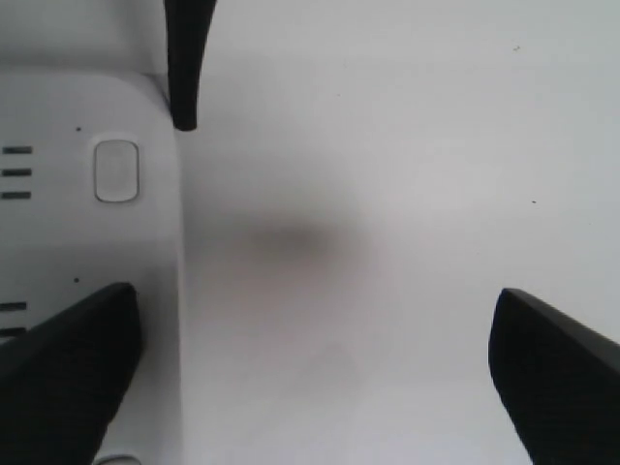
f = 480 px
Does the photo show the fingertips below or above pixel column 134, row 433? In the photo, the fingertips are above pixel column 134, row 433.
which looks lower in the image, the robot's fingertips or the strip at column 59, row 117 In the image, the robot's fingertips appear lower than the strip at column 59, row 117.
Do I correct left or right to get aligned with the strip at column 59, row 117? Should be left.
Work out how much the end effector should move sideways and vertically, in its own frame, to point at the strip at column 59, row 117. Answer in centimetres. Shift 7 centimetres left and 5 centimetres up.
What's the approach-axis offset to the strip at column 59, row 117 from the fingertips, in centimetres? Something like 3 centimetres.
